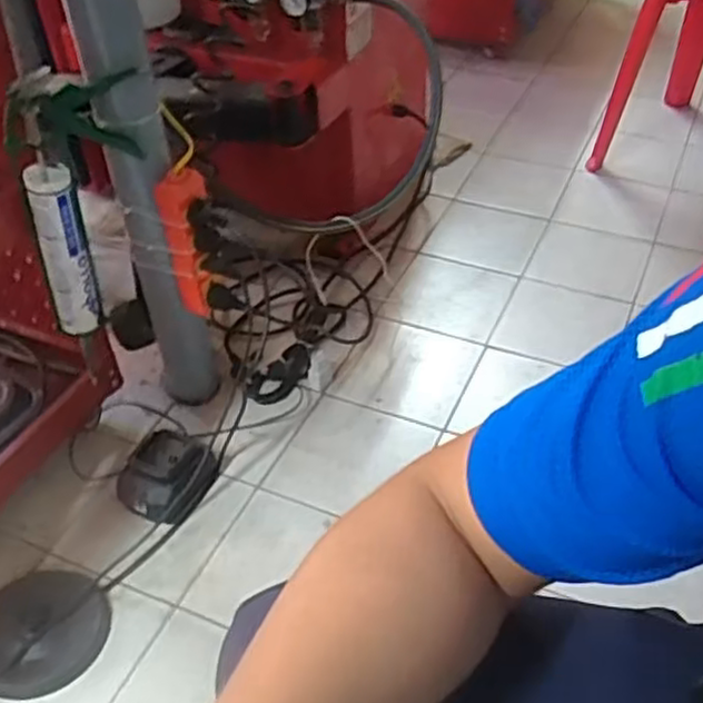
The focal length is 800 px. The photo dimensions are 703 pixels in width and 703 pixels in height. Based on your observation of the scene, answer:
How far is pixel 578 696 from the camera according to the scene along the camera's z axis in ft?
1.315

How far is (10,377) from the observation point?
1081 mm

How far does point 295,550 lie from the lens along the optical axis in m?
1.039

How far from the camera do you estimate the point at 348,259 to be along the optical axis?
1.426 m

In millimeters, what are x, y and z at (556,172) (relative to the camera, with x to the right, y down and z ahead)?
(408, -354, 1602)

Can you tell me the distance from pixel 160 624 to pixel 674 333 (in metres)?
0.812

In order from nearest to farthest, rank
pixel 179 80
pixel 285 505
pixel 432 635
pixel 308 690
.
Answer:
1. pixel 308 690
2. pixel 432 635
3. pixel 285 505
4. pixel 179 80

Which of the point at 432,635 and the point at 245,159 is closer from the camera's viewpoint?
the point at 432,635

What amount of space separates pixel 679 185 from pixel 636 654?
124.4 centimetres

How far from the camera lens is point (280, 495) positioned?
1.069 metres

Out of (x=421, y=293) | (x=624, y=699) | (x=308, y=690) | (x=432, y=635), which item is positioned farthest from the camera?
(x=421, y=293)

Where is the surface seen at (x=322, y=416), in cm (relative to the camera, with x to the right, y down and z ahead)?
(-4.3, 9.6, 116.6)

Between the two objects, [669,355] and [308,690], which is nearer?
[669,355]

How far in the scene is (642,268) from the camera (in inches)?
52.44

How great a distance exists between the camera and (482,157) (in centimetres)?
162.6

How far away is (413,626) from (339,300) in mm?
1059

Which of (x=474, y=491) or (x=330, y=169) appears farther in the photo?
(x=330, y=169)

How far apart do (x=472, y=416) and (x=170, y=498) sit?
0.431 m

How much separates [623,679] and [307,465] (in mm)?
732

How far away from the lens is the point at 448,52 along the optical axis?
5.975 ft

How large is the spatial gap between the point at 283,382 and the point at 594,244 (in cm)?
60.7

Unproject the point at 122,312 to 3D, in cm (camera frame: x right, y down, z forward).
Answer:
(-33.2, -5.6, 117.4)

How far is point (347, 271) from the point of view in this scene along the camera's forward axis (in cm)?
141.6
